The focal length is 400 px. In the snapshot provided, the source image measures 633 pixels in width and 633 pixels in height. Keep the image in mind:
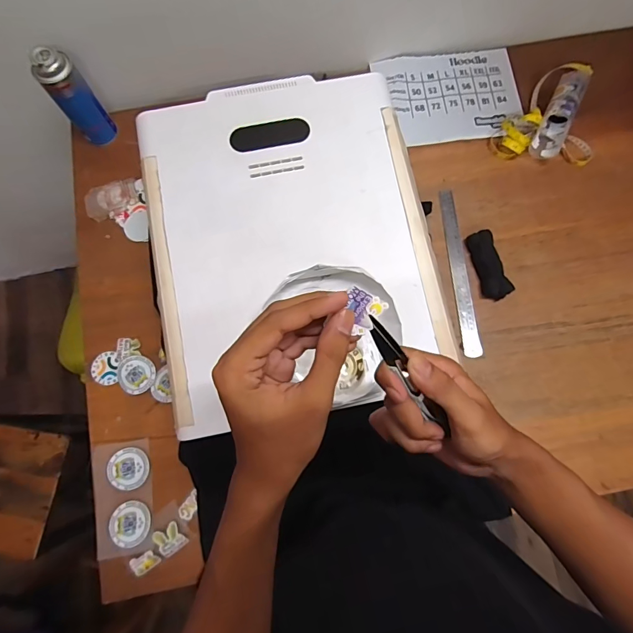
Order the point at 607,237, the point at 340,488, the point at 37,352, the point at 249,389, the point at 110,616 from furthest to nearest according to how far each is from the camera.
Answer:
the point at 37,352 > the point at 110,616 > the point at 607,237 > the point at 340,488 > the point at 249,389

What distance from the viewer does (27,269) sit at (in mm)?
1547

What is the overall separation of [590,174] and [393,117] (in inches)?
18.49

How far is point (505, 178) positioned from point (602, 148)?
226 millimetres

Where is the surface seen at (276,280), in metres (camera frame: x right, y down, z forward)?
(-0.058, -0.053, 0.576)

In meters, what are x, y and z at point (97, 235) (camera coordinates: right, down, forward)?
(-0.422, -0.157, 0.765)

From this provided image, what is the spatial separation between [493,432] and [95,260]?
736 millimetres

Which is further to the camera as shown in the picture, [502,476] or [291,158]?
[291,158]

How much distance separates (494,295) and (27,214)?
5.719 ft

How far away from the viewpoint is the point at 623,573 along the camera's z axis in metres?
0.320

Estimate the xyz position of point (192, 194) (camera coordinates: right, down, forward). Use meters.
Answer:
(-0.185, -0.182, 0.591)

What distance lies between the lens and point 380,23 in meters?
1.137

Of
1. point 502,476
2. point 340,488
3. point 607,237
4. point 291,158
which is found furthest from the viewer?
point 607,237

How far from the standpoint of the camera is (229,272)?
0.577 m

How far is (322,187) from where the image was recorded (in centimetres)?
59.6

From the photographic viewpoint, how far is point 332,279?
557mm

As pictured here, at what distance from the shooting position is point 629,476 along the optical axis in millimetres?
685

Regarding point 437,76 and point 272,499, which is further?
point 437,76

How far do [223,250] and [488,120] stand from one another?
24.51 inches

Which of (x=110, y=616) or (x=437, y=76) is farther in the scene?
(x=110, y=616)

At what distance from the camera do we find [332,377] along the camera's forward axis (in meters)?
0.258

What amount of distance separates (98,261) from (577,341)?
2.956 ft

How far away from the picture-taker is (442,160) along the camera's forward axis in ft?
2.628
